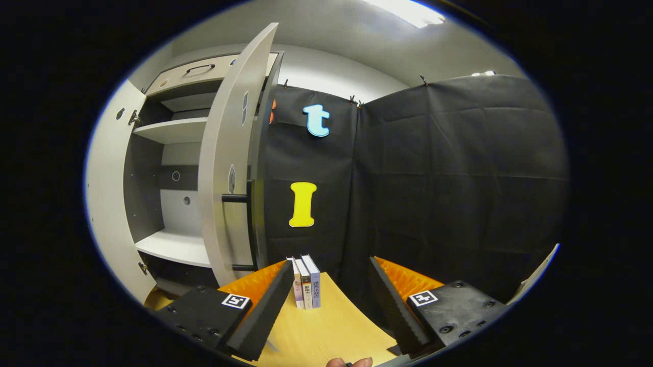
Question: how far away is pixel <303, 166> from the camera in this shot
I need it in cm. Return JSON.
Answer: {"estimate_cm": 110.0}

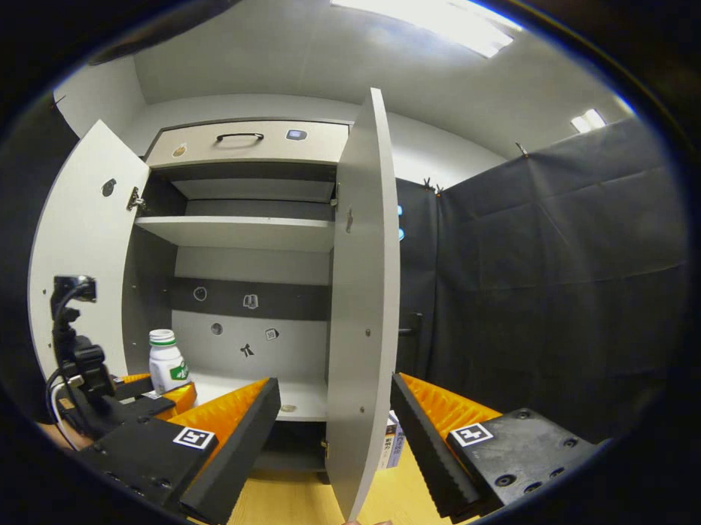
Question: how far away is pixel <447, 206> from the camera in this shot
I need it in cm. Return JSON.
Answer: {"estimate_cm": 136.9}

